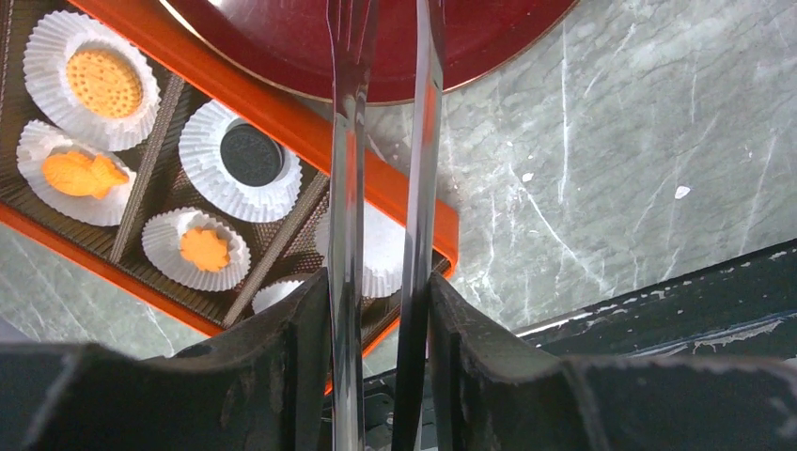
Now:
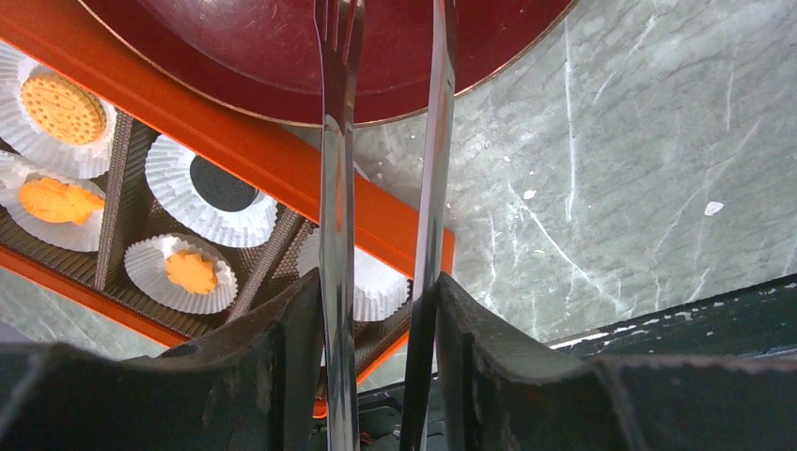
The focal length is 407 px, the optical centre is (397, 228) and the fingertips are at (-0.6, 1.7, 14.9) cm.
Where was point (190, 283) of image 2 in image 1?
[202, 260]
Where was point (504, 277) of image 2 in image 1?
[501, 257]
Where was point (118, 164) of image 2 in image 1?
[159, 135]
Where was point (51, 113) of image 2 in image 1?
[92, 86]
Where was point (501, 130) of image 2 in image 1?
[506, 117]
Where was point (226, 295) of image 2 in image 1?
[236, 274]
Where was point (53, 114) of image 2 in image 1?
[94, 87]
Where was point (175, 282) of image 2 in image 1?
[187, 259]
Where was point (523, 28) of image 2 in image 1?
[528, 28]
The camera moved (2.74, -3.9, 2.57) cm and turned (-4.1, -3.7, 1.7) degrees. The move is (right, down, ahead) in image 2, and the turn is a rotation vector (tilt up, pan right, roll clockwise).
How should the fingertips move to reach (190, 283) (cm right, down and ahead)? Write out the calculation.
Same point in image 1: (202, 260)
Lens distortion: small
Corrected for the turn = (202, 260) rotated by (4.1, 3.7, -1.7) degrees = (235, 236)
Disparity in y = 236 - 283 = -47 px
Pixels from centre = 236 - 228 = 8 px
Depth = (focal length * move down - pixels from centre * move ahead) / disparity = (407 * (-3.9) - 8 * 2.57) / (-47) = (-1587.3 - 20.56) / (-47) = -1607.86 / (-47) = 34.2 cm
Right of the camera ≈ -17.5 cm
Down from the camera ≈ 4.7 cm
From the fingertips = (right, down, depth) - fingertips = (-17.5, 4.7, 34.2) - (-0.6, 1.7, 14.9) = (-16.9, 3.0, 19.3) cm
If I closed now, would that point be between the fingertips? no
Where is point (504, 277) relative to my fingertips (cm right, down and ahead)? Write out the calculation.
Same point in image 1: (501, 257)
Lens distortion: small
Corrected for the turn = (501, 257) rotated by (4.1, 3.7, -1.7) degrees = (530, 225)
Disparity in y = 225 - 277 = -52 px
Pixels from centre = 225 - 228 = -3 px
Depth = (focal length * move down - pixels from centre * move ahead) / disparity = (407 * (-3.9) - (-3) * 2.57) / (-52) = (-1587.3 - (-7.71)) / (-52) = -1579.59 / (-52) = 30.4 cm
Right of the camera = (x - centre x) * depth / focal length = (504 - 397) * 30.4 / 407 = 8.0 cm
Down from the camera = (y - centre y) * depth / focal length = (277 - 228) * 30.4 / 407 = 3.7 cm
From the fingertips = (right, down, depth) - fingertips = (8.0, 3.7, 30.4) - (-0.6, 1.7, 14.9) = (8.6, 2.0, 15.5) cm
If I closed now, would that point be between the fingertips? no
